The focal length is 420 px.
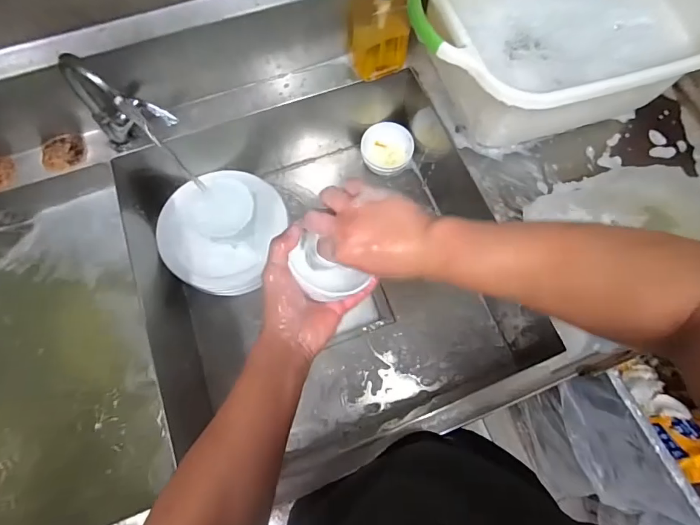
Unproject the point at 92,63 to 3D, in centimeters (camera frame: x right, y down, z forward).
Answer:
(-36.2, -28.4, 58.0)

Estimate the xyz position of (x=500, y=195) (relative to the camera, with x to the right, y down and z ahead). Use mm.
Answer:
(241, -109, 656)

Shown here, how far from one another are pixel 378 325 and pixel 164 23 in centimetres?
60.8

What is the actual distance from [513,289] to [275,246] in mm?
240

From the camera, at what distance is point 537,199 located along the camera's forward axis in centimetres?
65.8

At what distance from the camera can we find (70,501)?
63.2cm

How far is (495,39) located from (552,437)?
1.02 metres

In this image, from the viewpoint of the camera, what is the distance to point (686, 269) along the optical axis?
10.90 inches

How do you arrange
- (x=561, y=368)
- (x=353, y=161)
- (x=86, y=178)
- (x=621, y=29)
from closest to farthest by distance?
1. (x=561, y=368)
2. (x=621, y=29)
3. (x=86, y=178)
4. (x=353, y=161)

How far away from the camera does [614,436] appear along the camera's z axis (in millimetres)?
874

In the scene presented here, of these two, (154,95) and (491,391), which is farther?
(154,95)

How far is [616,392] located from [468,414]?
0.45 metres

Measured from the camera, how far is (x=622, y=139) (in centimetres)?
68.8

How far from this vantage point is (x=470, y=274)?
38.4 cm

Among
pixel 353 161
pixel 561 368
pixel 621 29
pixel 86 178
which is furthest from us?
pixel 353 161

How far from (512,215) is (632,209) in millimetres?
197

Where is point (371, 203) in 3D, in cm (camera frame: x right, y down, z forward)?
(2.3, -6.2, 42.4)

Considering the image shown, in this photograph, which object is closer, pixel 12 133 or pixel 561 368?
pixel 561 368

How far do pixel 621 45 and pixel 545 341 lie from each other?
508 mm

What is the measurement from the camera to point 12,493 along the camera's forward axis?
62.6 cm

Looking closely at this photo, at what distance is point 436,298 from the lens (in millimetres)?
808

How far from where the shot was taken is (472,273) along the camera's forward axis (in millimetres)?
383

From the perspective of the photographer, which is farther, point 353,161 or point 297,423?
point 353,161
